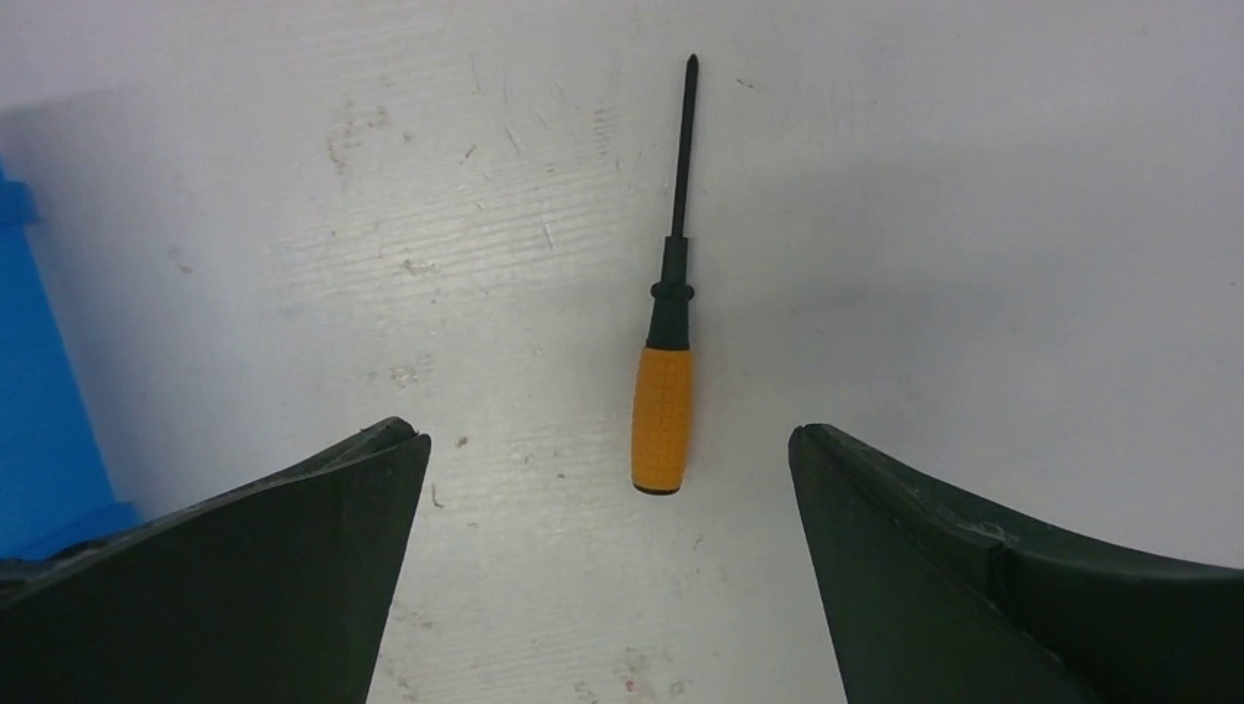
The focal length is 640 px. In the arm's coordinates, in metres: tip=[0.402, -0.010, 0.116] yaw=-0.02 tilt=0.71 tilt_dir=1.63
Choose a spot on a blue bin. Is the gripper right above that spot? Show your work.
Blue bin: pixel (62, 509)
Where the gripper would land: (625, 355)
Gap right in the image: about -0.222 m
Gap up in the image: about -0.061 m
Image right, in the arm's axes = (cos(yaw), sin(yaw)) = (cos(-0.02), sin(-0.02)) = (1.000, -0.020)
Image up, in the arm's axes = (-sin(yaw), cos(yaw)) = (0.020, 1.000)
Move = gap right * image right + gap up * image up = -0.222 * (1.000, -0.020) + (-0.061) * (0.020, 1.000) = (-0.223, -0.057) m
Target = tip + move = (0.402, -0.010) + (-0.223, -0.057) = (0.179, -0.067) m
Length of the move = sqrt((-0.223)^2 + (-0.057)^2) = 0.230 m
Lined up (within 0.02 m)? 0.230 >= 0.02, so no
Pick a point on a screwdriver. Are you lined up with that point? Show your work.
Screwdriver: pixel (662, 382)
Where the gripper would land: (625, 355)
Gap right in the image: about 0.015 m
Gap up in the image: about -0.007 m
Image right, in the arm's axes = (cos(yaw), sin(yaw)) = (cos(-0.02), sin(-0.02)) = (1.000, -0.020)
Image up, in the arm's axes = (-sin(yaw), cos(yaw)) = (0.020, 1.000)
Move = gap right * image right + gap up * image up = 0.015 * (1.000, -0.020) + (-0.007) * (0.020, 1.000) = (0.015, -0.007) m
Target = tip + move = (0.402, -0.010) + (0.015, -0.007) = (0.417, -0.017) m
Length of the move = sqrt(0.015^2 + (-0.007)^2) = 0.017 m
Lined up (within 0.02 m)? 0.017 < 0.02, so yes
